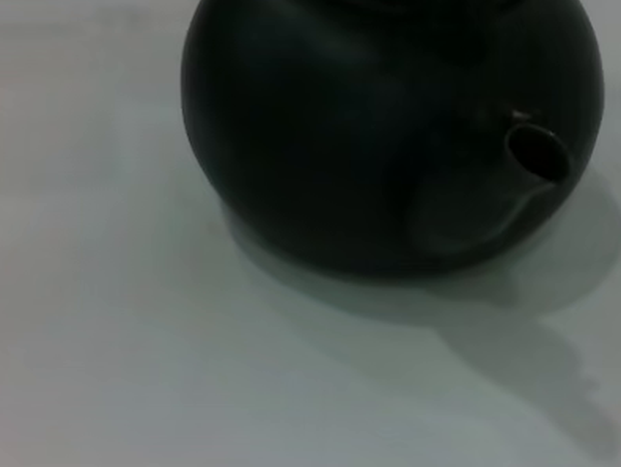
Input: So how far away from us is the teapot at (x=387, y=102) in this picture?
(A) 250 millimetres
(B) 546 millimetres
Output: (A)
Input: So how far away from us is the spot at pixel (x=499, y=249) in this picture?
(A) 291 millimetres
(B) 572 millimetres
(C) 802 millimetres
(D) 408 millimetres
Output: (A)
Input: So how far away from us is the spot at pixel (x=261, y=255) in this picture?
(A) 508 millimetres
(B) 311 millimetres
(C) 832 millimetres
(D) 190 millimetres
Output: (B)
